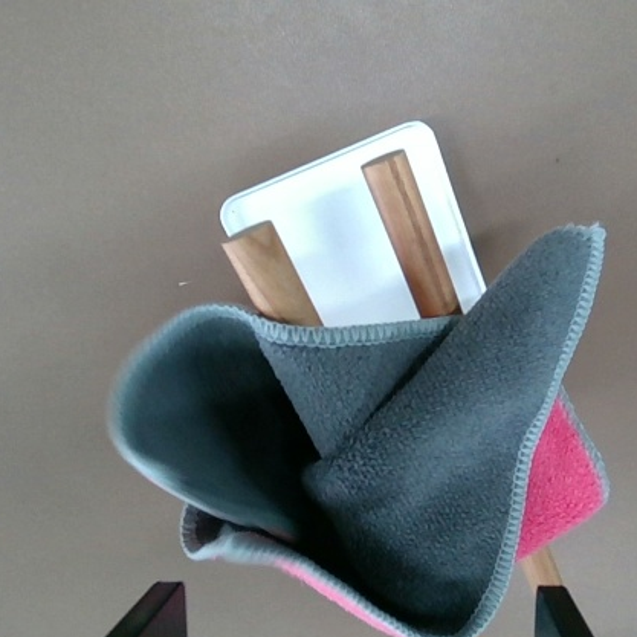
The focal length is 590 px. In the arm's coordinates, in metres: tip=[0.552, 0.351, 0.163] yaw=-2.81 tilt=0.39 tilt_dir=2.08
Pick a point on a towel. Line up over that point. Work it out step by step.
Towel: pixel (368, 462)
Going straight down, the gripper lands at: (363, 533)
Error right in the image ~ 0.003 m
Error up in the image ~ 0.025 m
Image right, in the arm's axes = (cos(yaw), sin(yaw)) = (cos(-2.81), sin(-2.81)) = (-0.946, -0.326)
Image up, in the arm's axes = (-sin(yaw), cos(yaw)) = (0.326, -0.946)
Move = error right * image right + error up * image up = 0.003 * (-0.946, -0.326) + 0.025 * (0.326, -0.946) = (0.005, -0.025) m
New position = tip + move = (0.552, 0.351) + (0.005, -0.025) = (0.557, 0.326) m
Length of the move = sqrt(0.005**2 + (-0.025)**2) = 0.025 m
Lined up before moving (within 0.02 m)? 0.025 >= 0.02, so no
